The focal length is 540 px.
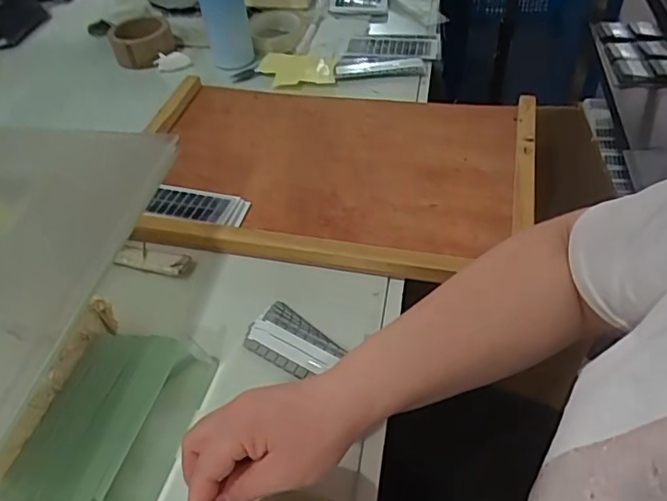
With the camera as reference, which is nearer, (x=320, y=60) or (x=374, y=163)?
(x=374, y=163)

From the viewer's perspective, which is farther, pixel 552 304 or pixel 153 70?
pixel 153 70

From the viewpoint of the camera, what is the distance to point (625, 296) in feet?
1.089

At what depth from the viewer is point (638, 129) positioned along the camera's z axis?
1.320 m

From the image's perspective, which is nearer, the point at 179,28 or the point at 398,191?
the point at 398,191

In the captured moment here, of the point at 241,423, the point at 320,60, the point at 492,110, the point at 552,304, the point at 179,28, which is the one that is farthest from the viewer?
the point at 179,28

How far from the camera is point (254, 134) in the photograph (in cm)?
70.2

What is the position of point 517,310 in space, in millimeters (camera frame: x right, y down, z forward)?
(123, 40, 364)

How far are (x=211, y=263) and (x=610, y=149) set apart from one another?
4.418 feet

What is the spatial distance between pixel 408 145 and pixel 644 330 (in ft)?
1.357

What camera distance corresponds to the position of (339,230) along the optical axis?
1.905ft

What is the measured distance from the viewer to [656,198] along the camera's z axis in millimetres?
317

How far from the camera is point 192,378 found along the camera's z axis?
482 mm

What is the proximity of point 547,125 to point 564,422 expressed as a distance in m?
0.788

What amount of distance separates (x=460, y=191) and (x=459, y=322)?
27.6 centimetres

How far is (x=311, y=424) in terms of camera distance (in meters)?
0.328

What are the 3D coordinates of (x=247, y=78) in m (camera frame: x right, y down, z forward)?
(-0.126, -0.254, 0.803)

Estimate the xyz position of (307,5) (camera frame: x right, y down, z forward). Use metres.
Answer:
(-0.045, -0.418, 0.931)

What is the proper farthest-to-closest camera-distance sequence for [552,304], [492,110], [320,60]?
[320,60]
[492,110]
[552,304]

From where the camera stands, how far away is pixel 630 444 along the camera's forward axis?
25.9cm

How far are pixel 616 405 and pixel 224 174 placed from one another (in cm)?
49.5

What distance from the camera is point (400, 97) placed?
74.5cm

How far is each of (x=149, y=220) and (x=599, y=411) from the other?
1.521 feet
